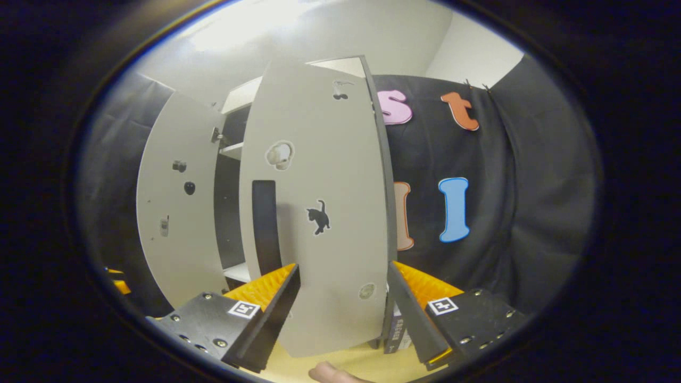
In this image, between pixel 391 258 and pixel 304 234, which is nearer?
pixel 304 234

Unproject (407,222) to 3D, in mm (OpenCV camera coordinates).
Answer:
(277, 126, 664)

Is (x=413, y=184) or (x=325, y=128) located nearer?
(x=325, y=128)

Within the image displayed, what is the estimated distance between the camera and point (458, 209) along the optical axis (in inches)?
24.61

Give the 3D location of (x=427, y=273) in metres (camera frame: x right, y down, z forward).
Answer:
(0.400, 0.410, 0.643)

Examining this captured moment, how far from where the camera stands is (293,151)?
0.859ft

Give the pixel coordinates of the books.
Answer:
(396,332)

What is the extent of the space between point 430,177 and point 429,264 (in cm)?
43.9

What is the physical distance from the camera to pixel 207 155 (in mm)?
384

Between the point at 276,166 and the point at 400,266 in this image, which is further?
the point at 276,166

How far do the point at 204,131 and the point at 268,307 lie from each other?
0.549 metres

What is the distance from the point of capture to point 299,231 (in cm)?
25.6

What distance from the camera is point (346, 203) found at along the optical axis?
29.7cm

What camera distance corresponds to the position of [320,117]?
0.946 feet

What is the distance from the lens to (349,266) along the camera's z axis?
0.287 m

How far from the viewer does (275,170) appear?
0.807 feet

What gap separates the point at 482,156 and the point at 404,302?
0.873 m

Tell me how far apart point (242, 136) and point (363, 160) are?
0.518m
